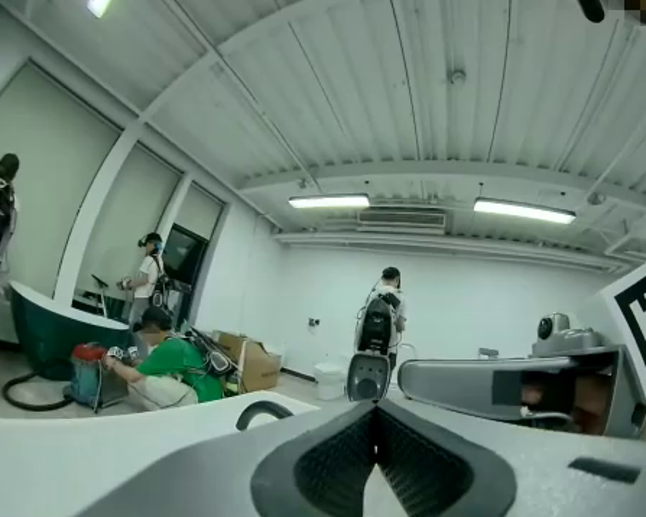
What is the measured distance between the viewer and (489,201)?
6.544 ft

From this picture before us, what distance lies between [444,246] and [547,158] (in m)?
1.873

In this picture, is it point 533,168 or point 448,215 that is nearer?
point 533,168

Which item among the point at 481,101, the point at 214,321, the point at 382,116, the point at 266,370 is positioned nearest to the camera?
the point at 481,101

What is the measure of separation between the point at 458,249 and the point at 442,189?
3.340ft

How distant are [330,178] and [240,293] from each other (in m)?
2.574

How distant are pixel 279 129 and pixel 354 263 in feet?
8.310

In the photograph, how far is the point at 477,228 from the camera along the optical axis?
307.3 cm

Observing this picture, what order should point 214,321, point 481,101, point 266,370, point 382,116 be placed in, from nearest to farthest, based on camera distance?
point 481,101
point 382,116
point 266,370
point 214,321

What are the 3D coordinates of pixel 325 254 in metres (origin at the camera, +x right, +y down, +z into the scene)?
(0.054, -0.075, 4.428)

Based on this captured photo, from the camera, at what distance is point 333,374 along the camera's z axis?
2.759 m

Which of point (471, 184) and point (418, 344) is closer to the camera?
point (471, 184)

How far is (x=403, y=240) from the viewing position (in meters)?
3.352

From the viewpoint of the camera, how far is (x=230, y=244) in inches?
150.03

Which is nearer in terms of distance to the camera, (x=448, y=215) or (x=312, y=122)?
(x=312, y=122)

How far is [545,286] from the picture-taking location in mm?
2412

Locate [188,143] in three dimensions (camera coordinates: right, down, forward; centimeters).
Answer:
(-189.7, -161.5, 282.5)

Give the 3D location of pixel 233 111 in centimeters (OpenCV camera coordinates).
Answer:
(-106.5, -167.7, 232.7)

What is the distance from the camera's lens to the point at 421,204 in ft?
9.259

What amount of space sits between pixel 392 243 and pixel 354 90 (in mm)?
2376

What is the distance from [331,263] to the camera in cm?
430.2

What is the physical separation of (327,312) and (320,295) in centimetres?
37.6

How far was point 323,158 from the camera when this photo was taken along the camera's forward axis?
2788 mm
